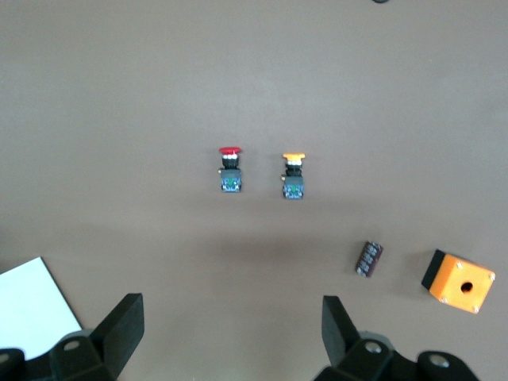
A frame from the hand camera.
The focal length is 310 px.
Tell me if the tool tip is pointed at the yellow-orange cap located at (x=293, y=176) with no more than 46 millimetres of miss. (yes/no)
no
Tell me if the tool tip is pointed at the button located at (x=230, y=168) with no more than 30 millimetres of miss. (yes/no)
no
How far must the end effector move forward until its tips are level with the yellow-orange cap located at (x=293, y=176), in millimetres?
382 millimetres
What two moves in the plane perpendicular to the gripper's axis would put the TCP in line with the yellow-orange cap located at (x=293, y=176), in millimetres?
right: 80 millimetres, up: 42 millimetres
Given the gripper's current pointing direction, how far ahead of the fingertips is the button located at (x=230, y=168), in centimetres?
39.0 centimetres
